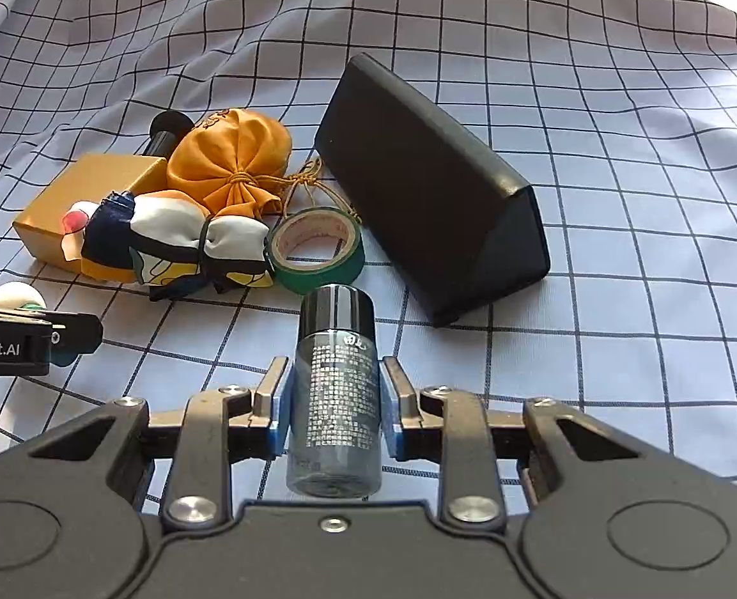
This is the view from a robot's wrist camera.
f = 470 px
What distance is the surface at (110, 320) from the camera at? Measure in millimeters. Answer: 242 millimeters
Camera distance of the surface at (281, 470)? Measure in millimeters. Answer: 179 millimeters
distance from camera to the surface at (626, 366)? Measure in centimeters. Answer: 19.1 centimeters
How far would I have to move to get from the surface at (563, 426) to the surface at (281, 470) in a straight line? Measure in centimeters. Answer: 12.7 centimeters
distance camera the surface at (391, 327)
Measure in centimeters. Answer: 22.2 centimeters
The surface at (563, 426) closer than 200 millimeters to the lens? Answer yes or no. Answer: yes
